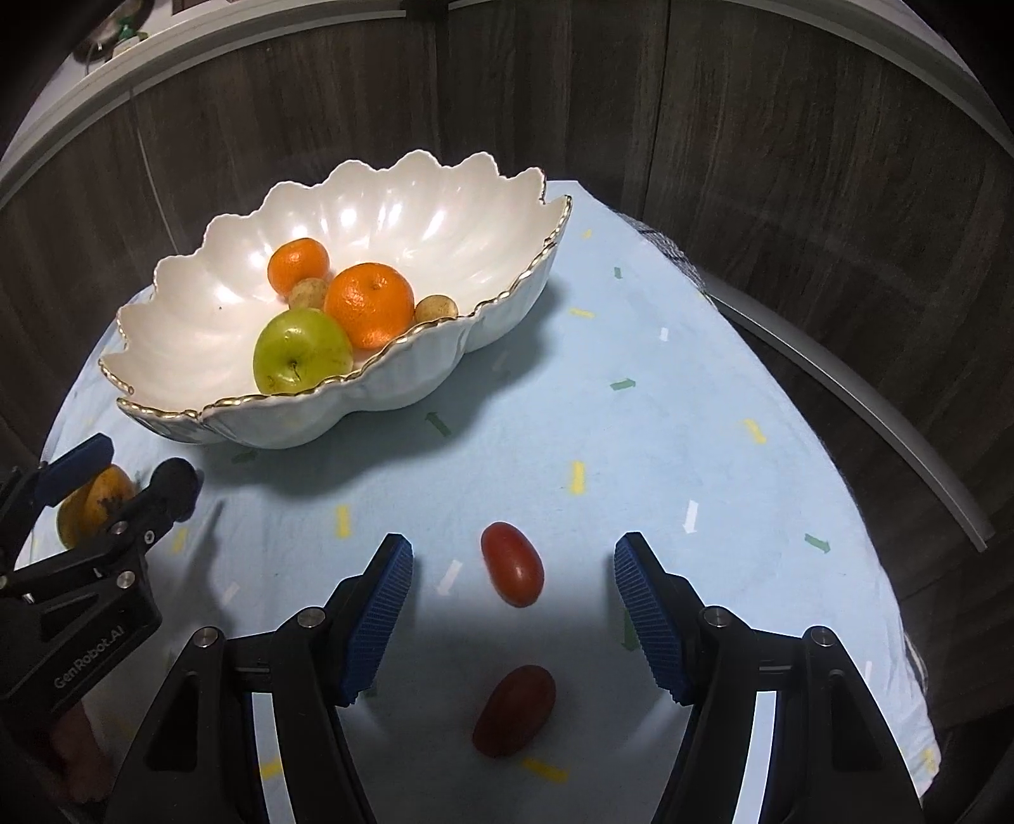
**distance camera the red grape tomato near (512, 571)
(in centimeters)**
12.2 cm

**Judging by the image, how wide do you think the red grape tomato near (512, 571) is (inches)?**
0.7 in

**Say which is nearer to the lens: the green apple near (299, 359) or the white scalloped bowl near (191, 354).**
The green apple

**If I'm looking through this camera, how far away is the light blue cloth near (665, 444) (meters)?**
0.164 m

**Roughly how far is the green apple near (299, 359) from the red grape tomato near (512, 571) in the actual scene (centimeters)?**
11.7 cm

